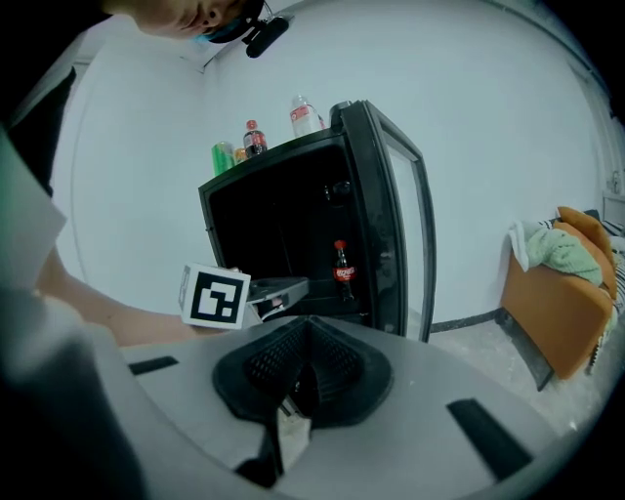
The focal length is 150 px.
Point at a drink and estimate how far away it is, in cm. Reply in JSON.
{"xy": [346, 273], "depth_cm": 32.8}
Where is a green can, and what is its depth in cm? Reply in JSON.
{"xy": [222, 149], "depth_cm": 30.9}
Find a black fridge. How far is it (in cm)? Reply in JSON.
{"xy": [353, 181], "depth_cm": 22.0}
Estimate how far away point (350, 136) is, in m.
0.178
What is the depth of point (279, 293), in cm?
21.5
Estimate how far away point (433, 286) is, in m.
0.444
